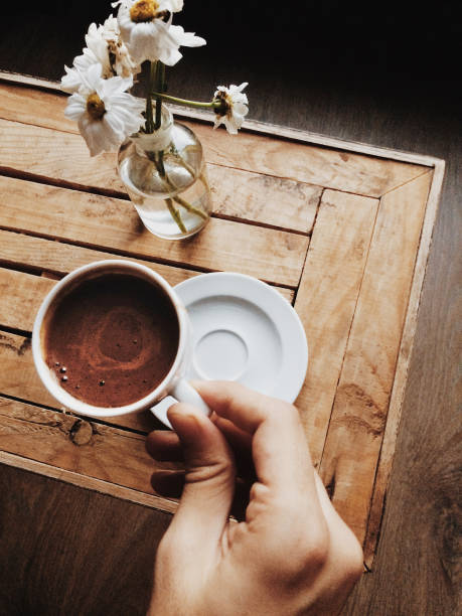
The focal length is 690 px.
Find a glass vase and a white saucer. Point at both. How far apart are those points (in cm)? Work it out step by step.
Glass vase: pixel (167, 179), depth ≈ 50.7 cm
White saucer: pixel (245, 333), depth ≈ 54.7 cm
Offset in the image plane ≈ 12.9 cm
Depth offset = 54.7 − 50.7 = 4.0 cm
Total distance = √(offset in the image plane² + depth offset²) = √(12.9² + 4.0²) = 13.5 cm
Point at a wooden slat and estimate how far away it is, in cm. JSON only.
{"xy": [403, 371], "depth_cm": 55.7}
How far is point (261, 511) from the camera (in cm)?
44.3
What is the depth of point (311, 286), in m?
0.571
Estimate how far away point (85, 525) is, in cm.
74.6
